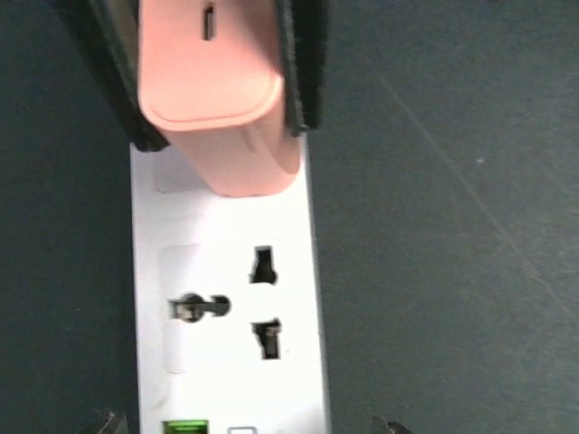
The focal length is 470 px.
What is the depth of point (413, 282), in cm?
14.2
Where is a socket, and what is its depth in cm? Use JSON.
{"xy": [234, 383], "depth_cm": 11.9}
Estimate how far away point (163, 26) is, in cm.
8.8
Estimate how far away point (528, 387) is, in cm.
13.3
